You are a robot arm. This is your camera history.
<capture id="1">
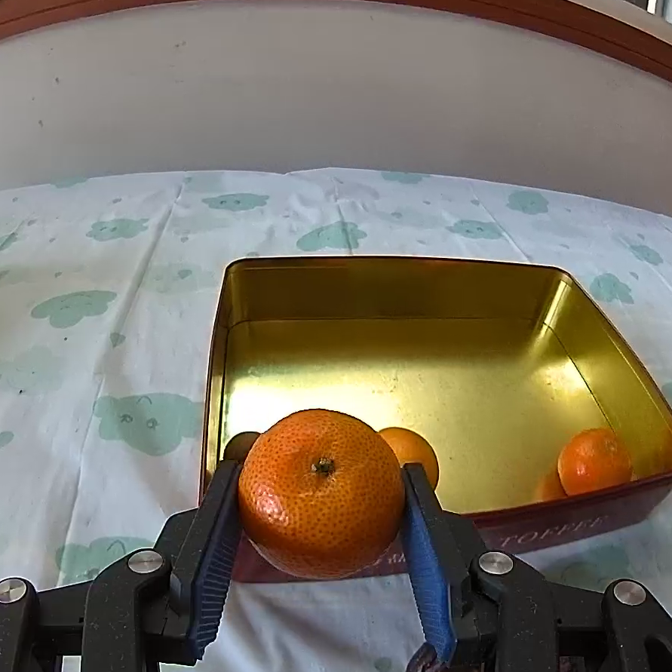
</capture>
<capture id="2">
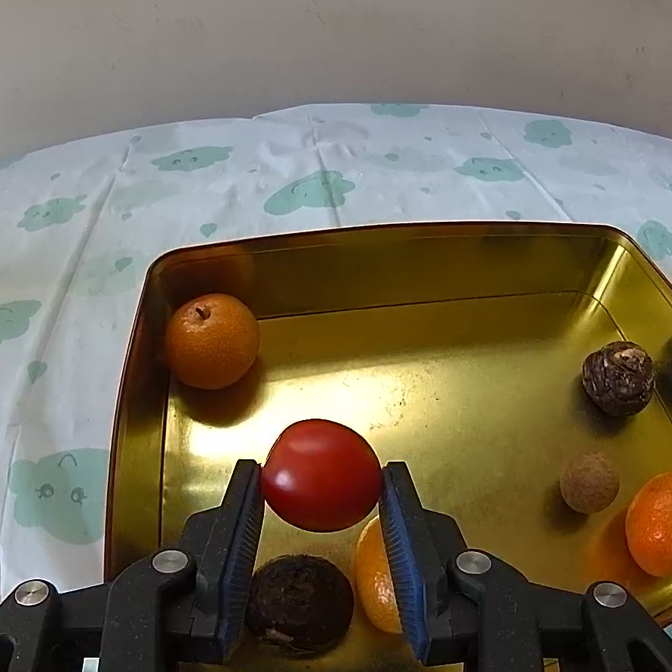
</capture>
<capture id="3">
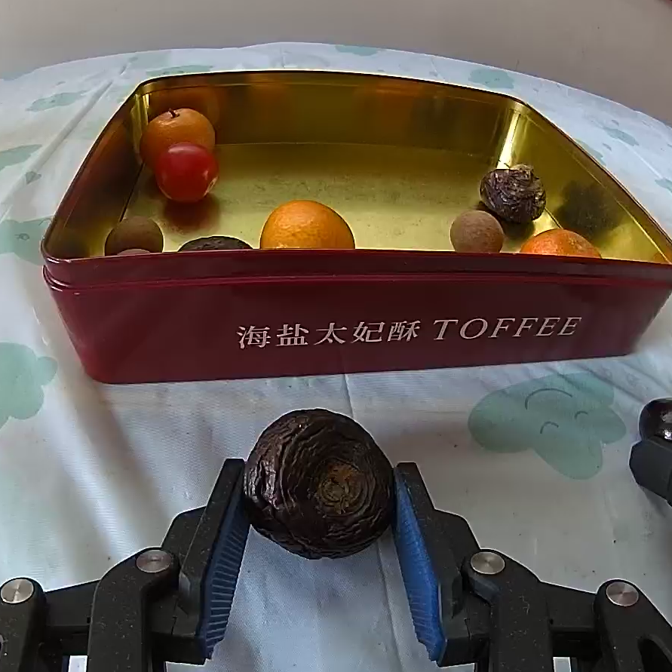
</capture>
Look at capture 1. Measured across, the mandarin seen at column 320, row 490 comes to 3.8 centimeters.
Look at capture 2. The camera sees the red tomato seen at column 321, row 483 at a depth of 10.4 centimeters.
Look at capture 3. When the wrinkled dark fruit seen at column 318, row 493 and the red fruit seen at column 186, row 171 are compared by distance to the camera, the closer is the wrinkled dark fruit.
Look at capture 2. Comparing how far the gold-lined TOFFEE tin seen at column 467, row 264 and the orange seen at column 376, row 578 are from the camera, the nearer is the orange.
